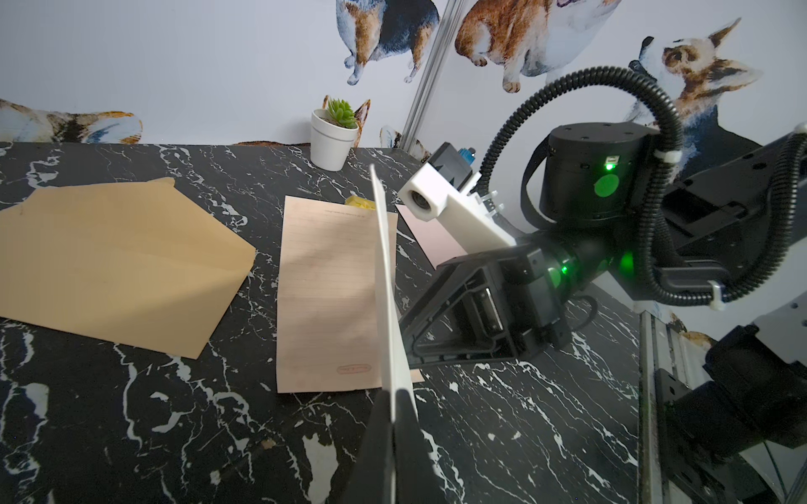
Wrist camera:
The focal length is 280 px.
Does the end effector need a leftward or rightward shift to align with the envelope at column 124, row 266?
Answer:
left
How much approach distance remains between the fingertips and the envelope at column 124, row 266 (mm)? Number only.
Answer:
161
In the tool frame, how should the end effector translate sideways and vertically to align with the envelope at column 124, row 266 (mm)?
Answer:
249 to the left and 46 down
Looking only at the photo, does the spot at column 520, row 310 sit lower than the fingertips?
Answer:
no
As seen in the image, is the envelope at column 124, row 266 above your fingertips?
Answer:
yes
